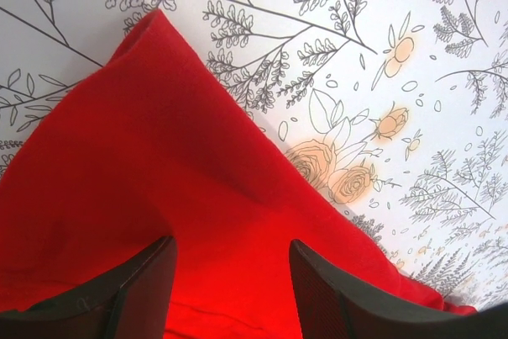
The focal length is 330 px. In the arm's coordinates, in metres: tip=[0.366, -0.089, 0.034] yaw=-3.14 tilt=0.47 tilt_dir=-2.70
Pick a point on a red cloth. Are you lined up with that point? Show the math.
Red cloth: at (147, 155)
Going straight down, the gripper lands at: (217, 224)
Error right in the image ~ -0.027 m
Error up in the image ~ 0.045 m
Image right, in the arm's axes = (cos(yaw), sin(yaw)) = (cos(-3.14), sin(-3.14)) = (-1.000, -0.002)
Image up, in the arm's axes = (-sin(yaw), cos(yaw)) = (0.002, -1.000)
Move = error right * image right + error up * image up = -0.027 * (-1.000, -0.002) + 0.045 * (0.002, -1.000) = (0.027, -0.045) m
Target = tip + move = (0.366, -0.089) + (0.027, -0.045) = (0.393, -0.134) m
Length of the move = sqrt(0.027**2 + (-0.045)**2) = 0.052 m
Lined up (within 0.02 m)? 0.052 >= 0.02, so no
